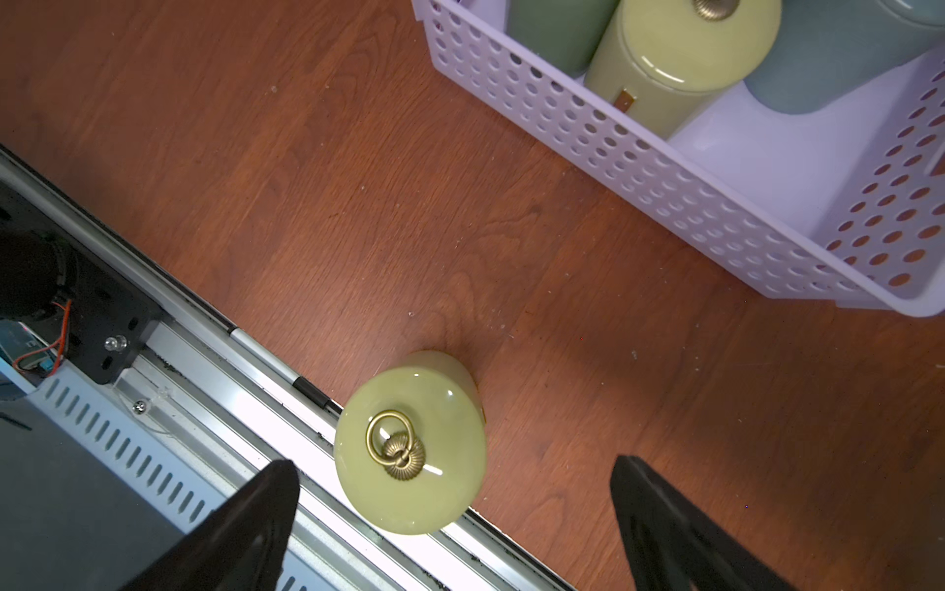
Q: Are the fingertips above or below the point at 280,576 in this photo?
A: In the photo, the fingertips are above the point at 280,576.
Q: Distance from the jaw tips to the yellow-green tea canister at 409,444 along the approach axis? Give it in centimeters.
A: Close to 4.7 cm.
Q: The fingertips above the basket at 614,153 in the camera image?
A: No.
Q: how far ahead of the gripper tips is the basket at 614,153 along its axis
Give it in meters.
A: Still 0.163 m.
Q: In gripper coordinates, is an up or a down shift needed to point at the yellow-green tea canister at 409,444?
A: Move down.
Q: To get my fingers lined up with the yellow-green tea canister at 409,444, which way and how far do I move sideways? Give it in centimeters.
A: About 2.3 cm left, I think.
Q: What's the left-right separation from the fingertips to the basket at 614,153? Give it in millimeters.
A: 98 mm right or so.
